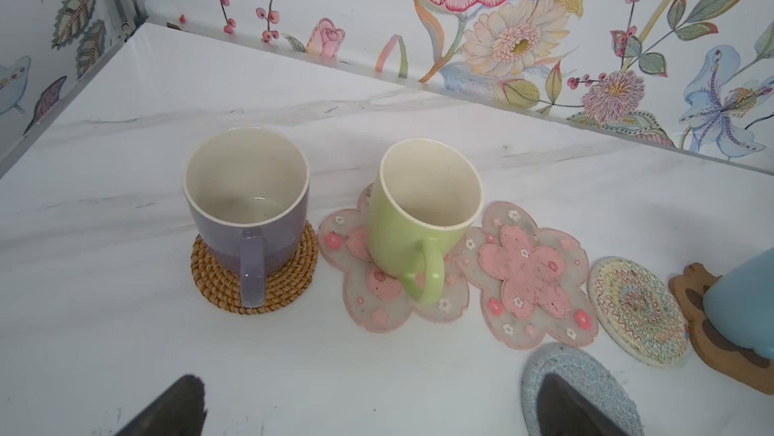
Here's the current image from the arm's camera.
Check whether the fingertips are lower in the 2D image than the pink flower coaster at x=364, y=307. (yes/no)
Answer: yes
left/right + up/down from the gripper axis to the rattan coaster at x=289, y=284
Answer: left by 0.067 meters, then down by 0.107 meters
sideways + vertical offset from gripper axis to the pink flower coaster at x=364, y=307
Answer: left by 0.003 meters, then down by 0.127 meters
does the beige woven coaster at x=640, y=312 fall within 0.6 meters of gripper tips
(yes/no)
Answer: yes
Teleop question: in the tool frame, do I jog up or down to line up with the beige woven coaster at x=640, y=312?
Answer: down
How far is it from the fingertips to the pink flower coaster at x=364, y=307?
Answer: 0.213 meters
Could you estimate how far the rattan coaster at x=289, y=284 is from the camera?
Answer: 0.299 meters
